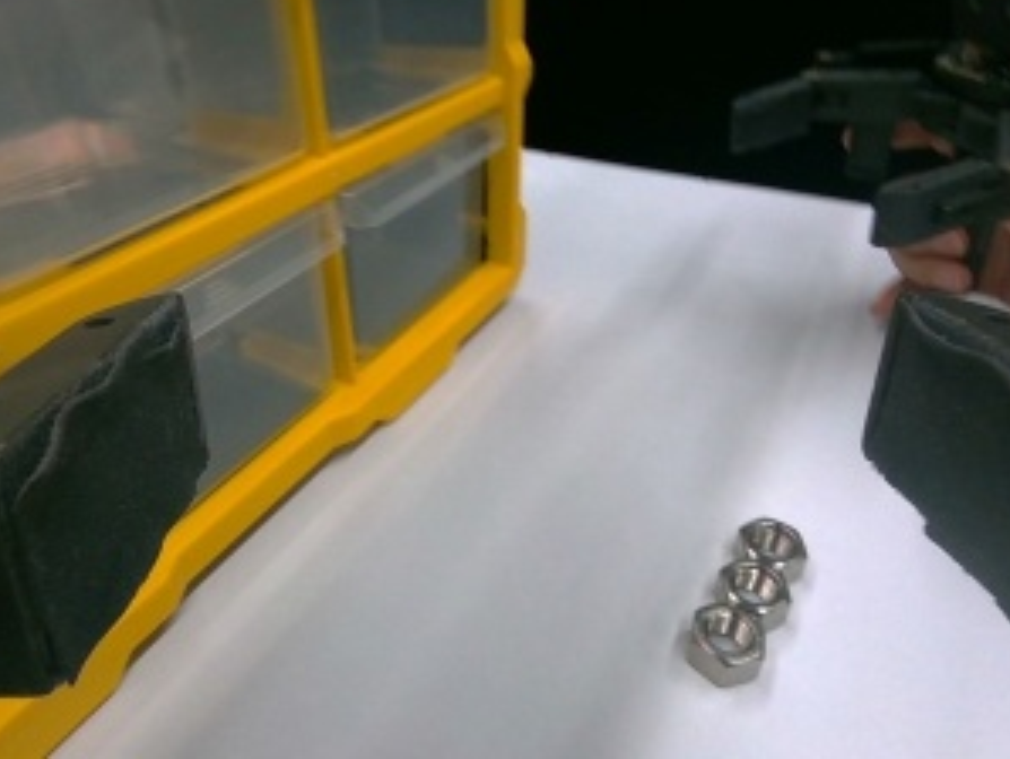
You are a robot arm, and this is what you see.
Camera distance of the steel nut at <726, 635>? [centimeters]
Close to 23.1 cm.
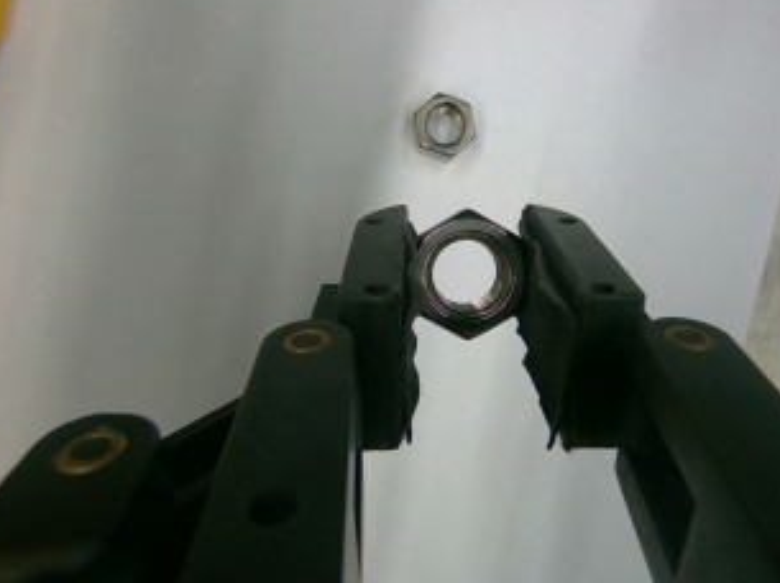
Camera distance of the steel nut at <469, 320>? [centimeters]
Close to 10.2 cm.
